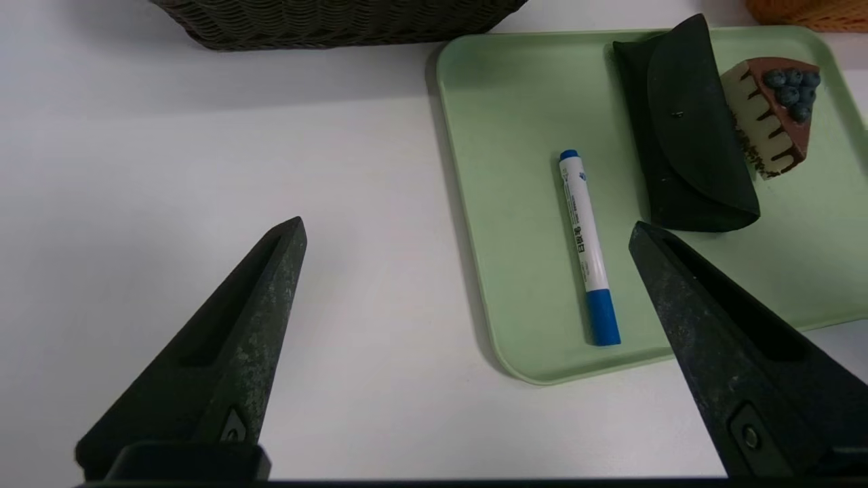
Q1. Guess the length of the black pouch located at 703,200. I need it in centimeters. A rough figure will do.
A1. 16cm.

